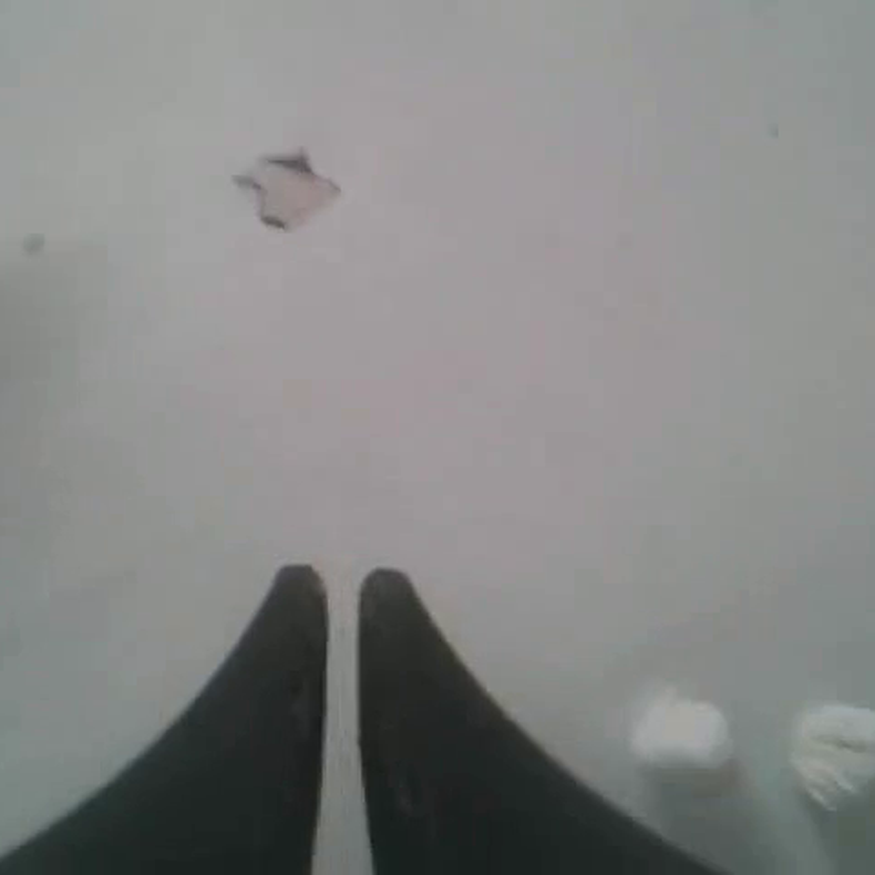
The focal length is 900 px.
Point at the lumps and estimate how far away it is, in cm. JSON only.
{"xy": [682, 735], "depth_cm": 20.6}
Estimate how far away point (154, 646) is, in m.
0.215
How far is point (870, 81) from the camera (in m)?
0.234
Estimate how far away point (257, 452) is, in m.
0.223
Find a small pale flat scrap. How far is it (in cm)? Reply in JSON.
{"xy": [288, 188], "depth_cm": 23.8}
